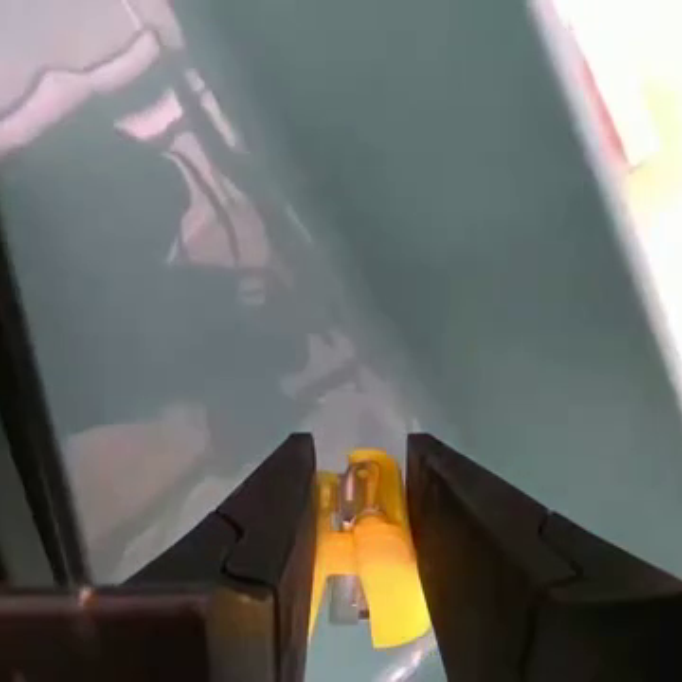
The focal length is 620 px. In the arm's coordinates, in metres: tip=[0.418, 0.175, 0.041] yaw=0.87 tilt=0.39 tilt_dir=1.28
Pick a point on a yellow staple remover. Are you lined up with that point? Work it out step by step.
Yellow staple remover: at (372, 571)
Where the gripper would land: (357, 455)
Offset right in the picture ≈ -0.005 m, ignoring height (the point only appears right of the landing spot because of the viewpoint)
Offset up in the picture ≈ -0.013 m
Picture right, in the arm's axes = (cos(yaw), sin(yaw)) = (cos(0.87), sin(0.87)) = (0.645, 0.764)
Picture up, in the arm's axes = (-sin(yaw), cos(yaw)) = (-0.764, 0.645)
Move = offset right × picture right + offset up × picture up = -0.005 × (0.645, 0.764) + (-0.013) × (-0.764, 0.645) = (0.007, -0.012) m
Target = tip + move = (0.418, 0.175) + (0.007, -0.012) = (0.425, 0.163) m
Length of the move = √(0.007² + (-0.012)²) = 0.014 m
Lined up (within 0.02 m)? 0.014 < 0.02, so yes
